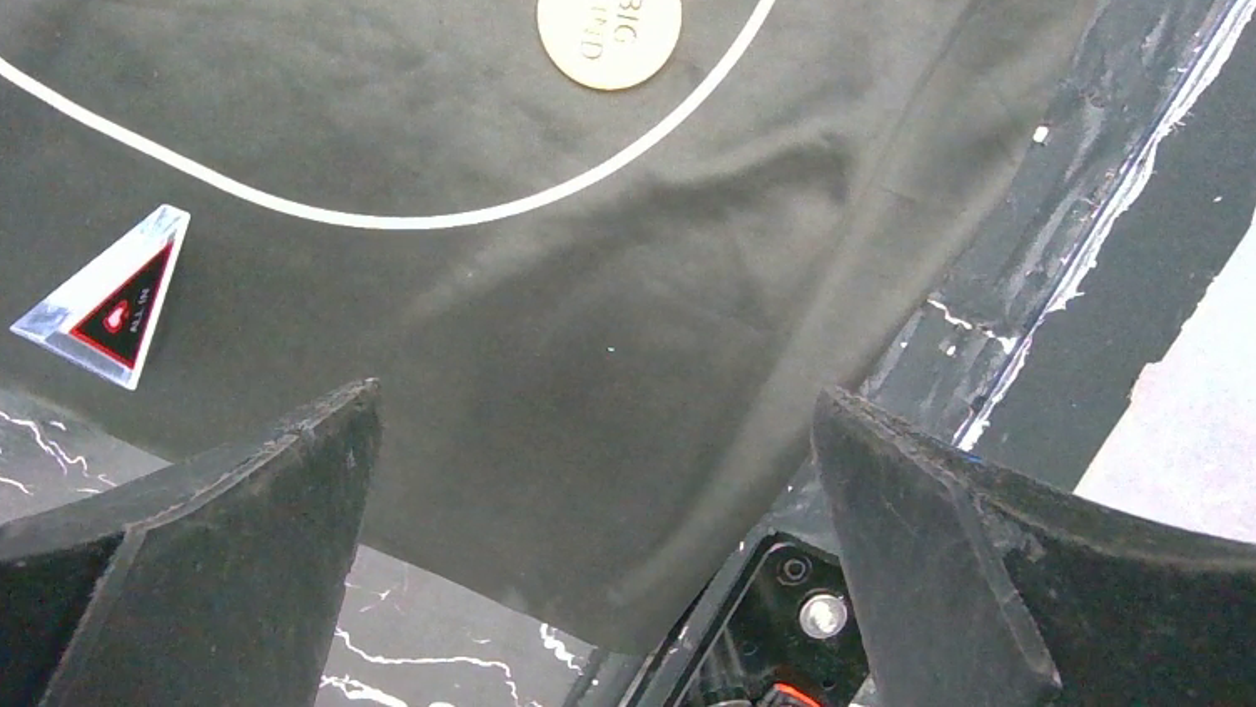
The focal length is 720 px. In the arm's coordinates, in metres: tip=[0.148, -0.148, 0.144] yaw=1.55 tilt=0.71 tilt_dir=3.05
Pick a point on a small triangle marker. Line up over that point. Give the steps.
Small triangle marker: pixel (91, 323)
Where the gripper would land: (577, 302)
Offset right in the image ≈ -0.156 m
Offset up in the image ≈ 0.001 m
Image right, in the arm's axes = (cos(yaw), sin(yaw)) = (cos(1.55), sin(1.55)) = (0.021, 1.000)
Image up, in the arm's axes = (-sin(yaw), cos(yaw)) = (-1.000, 0.021)
Move = offset right · image right + offset up · image up = -0.156 · (0.021, 1.000) + 0.001 · (-1.000, 0.021) = (-0.004, -0.156) m
Goal = tip + move = (0.148, -0.148) + (-0.004, -0.156) = (0.144, -0.304) m
Distance to move = √((-0.004)² + (-0.156)²) = 0.156 m
Lined up already (within 0.02 m)? 0.156 ≥ 0.02, so no
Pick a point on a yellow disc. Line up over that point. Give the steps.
Yellow disc: pixel (607, 5)
Where the gripper would land: (577, 302)
Offset right in the image ≈ 0.010 m
Offset up in the image ≈ 0.107 m
Image right, in the arm's axes = (cos(yaw), sin(yaw)) = (cos(1.55), sin(1.55)) = (0.021, 1.000)
Image up, in the arm's axes = (-sin(yaw), cos(yaw)) = (-1.000, 0.021)
Move = offset right · image right + offset up · image up = 0.010 · (0.021, 1.000) + 0.107 · (-1.000, 0.021) = (-0.107, 0.012) m
Goal = tip + move = (0.148, -0.148) + (-0.107, 0.012) = (0.041, -0.136) m
Distance to move = √((-0.107)² + 0.012²) = 0.108 m
Lined up already (within 0.02 m)? 0.108 ≥ 0.02, so no
